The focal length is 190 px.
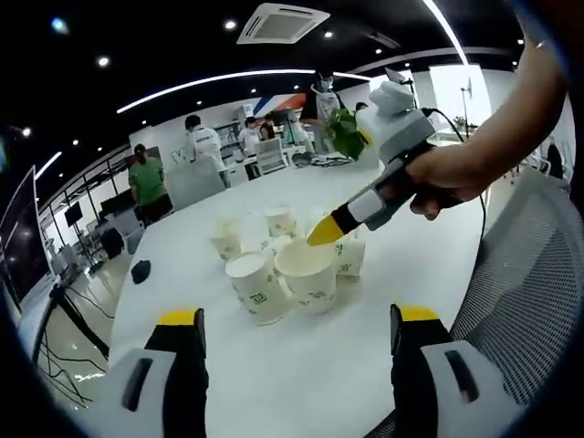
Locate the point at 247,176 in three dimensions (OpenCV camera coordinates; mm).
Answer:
(-805, -680, 3054)

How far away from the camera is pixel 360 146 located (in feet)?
2.640

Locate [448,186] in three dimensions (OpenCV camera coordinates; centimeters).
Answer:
(14.7, -3.0, 14.2)

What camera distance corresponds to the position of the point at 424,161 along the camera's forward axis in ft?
0.472

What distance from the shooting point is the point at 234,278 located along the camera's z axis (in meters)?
0.206

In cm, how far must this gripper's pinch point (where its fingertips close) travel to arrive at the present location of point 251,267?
10.5

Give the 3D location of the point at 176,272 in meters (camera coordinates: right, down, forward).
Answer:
(-0.294, 0.133, 0.392)

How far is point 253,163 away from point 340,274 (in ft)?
10.379

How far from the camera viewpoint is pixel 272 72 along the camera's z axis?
340.8 cm

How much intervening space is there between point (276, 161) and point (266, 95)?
12.369 feet

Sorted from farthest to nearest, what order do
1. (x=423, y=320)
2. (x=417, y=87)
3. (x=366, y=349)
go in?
(x=417, y=87) → (x=366, y=349) → (x=423, y=320)

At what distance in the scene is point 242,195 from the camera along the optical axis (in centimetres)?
89.4

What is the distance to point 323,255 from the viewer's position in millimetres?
232

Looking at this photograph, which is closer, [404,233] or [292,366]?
[292,366]

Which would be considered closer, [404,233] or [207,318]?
[207,318]

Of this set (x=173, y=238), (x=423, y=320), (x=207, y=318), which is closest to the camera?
(x=423, y=320)

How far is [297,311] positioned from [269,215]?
0.177m

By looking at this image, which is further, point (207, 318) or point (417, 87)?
point (417, 87)

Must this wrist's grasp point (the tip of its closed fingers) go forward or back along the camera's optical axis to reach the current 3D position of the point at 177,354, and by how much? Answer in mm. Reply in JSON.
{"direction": "back", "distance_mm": 73}

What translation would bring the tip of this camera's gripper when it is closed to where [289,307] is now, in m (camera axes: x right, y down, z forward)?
(-0.007, 0.075, 0.127)

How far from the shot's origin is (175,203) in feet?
4.431

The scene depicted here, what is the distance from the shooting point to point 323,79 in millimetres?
1502

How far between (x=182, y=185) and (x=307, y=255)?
1.537m

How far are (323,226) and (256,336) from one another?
167 mm

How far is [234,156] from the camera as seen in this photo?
495.0cm

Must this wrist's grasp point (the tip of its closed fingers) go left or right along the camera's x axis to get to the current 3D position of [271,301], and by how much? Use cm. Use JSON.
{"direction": "left", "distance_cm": 2.9}

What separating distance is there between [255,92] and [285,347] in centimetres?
643.7
